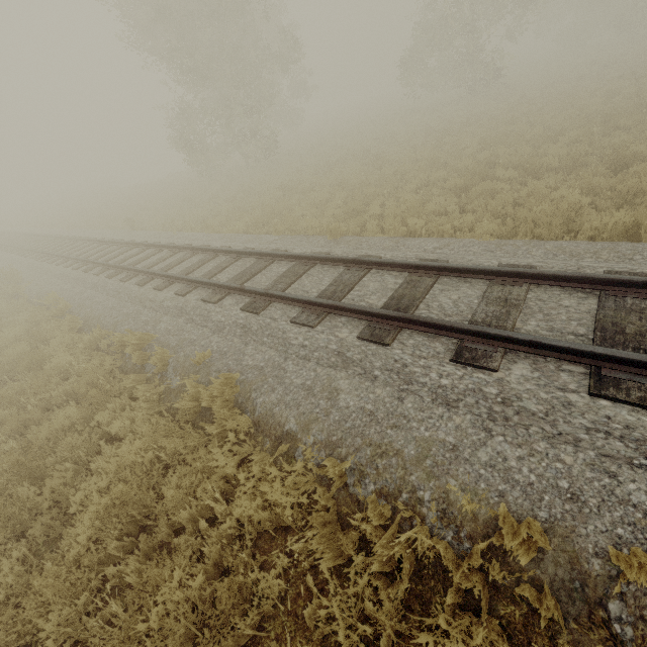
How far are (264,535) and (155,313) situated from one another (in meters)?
5.93

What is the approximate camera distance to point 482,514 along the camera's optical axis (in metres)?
2.91

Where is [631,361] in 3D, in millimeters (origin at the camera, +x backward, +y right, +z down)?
(-3281, 3122, 385)

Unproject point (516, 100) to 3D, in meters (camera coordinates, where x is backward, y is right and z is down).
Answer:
(-18.14, 10.80, -12.50)

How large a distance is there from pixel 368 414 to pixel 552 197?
7427 mm

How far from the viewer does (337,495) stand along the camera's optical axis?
3.62m

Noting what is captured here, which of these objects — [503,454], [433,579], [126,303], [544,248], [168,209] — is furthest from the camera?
[168,209]

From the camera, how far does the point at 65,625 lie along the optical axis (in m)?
3.20

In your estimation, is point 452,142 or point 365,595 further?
point 452,142

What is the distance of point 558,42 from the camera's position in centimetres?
3431

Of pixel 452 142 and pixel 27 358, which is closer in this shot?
pixel 27 358

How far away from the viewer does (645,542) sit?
2436 millimetres

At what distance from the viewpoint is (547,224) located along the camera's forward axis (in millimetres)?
6723

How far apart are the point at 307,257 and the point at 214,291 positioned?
2.28m

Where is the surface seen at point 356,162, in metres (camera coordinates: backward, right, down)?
(-16.97, 1.72, -8.46)

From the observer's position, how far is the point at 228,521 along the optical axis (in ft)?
11.3

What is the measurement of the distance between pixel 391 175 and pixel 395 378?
11165 millimetres

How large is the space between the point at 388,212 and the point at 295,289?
380 cm

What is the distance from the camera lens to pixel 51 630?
9.95 ft

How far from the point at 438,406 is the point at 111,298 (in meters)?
9.42

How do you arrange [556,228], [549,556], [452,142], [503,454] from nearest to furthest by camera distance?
[549,556] → [503,454] → [556,228] → [452,142]

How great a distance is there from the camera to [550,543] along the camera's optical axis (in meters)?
2.62

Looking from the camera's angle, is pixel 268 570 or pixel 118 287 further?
pixel 118 287
